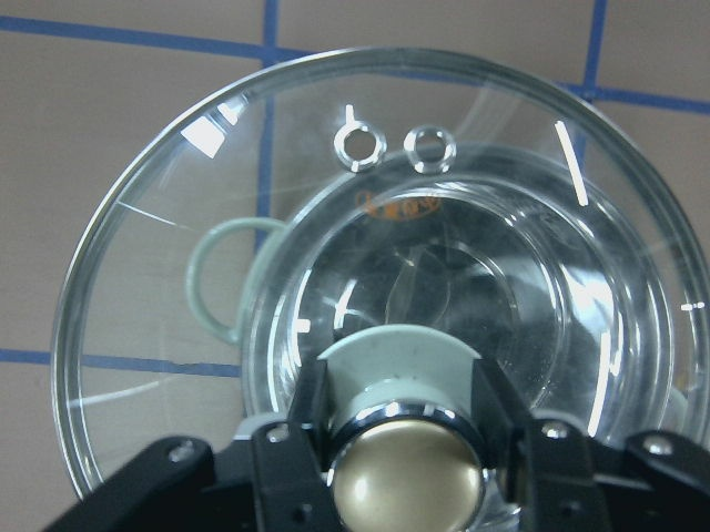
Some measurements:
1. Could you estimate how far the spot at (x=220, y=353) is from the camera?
40.5 cm
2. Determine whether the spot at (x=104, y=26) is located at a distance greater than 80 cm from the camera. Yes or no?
No
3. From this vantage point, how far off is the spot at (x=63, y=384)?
18.7 cm
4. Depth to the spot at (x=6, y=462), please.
40.0 cm
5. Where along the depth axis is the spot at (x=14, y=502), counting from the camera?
40.5 cm
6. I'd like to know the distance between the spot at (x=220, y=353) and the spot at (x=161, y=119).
18.1 cm
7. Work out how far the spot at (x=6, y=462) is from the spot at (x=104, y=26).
33.8 cm
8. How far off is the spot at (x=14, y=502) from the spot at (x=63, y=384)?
30.9 cm
